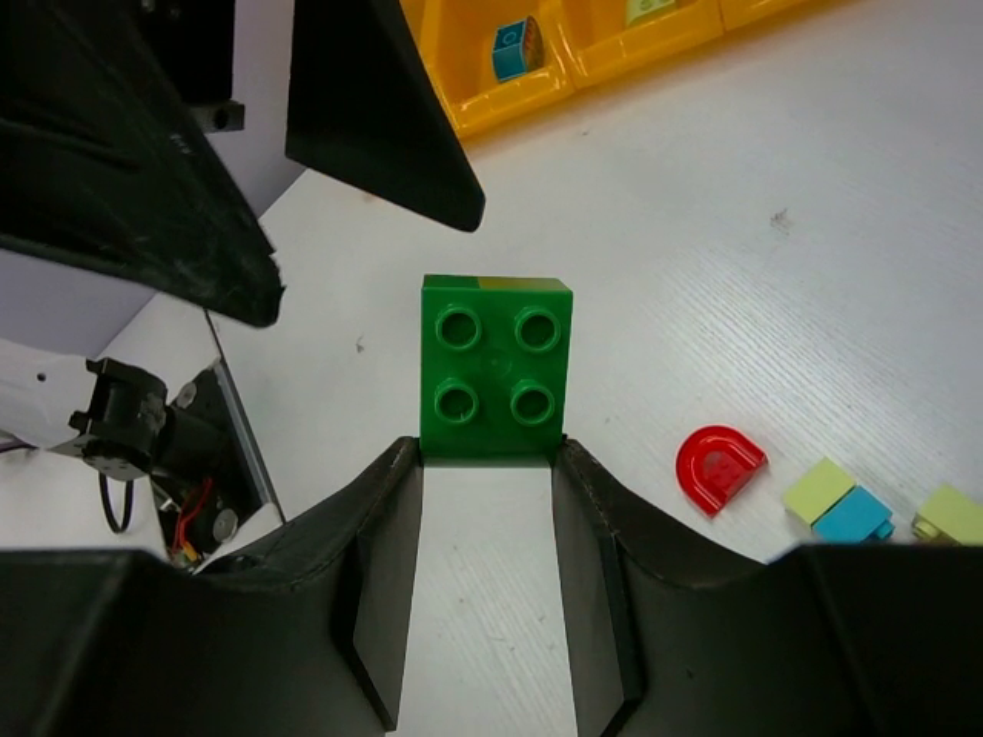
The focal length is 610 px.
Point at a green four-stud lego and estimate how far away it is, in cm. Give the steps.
Location: (496, 330)
Opposite edges: (423, 366), (566, 370)
Span in the image = √((566 − 423)² + (370 − 366)²) = 143 px
Real span ≈ 3.0 cm
Depth = focal length × real span ÷ span in the image = 610 × 3.0 ÷ 143 = 12.8 cm
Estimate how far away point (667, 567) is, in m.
0.069
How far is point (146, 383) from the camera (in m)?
0.505
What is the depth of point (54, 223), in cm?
11.7
